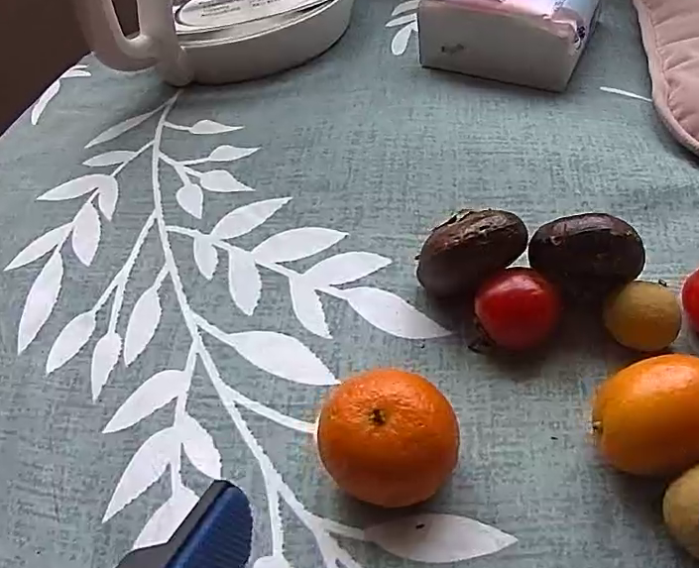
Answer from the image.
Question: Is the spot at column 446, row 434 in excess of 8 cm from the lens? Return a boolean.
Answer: true

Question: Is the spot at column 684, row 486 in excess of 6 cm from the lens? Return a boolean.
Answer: true

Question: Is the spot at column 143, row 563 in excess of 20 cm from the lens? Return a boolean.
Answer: false

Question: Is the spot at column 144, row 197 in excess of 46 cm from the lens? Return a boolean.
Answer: false

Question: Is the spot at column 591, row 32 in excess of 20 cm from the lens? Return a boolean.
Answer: true

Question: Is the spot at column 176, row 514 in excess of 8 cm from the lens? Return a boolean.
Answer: true

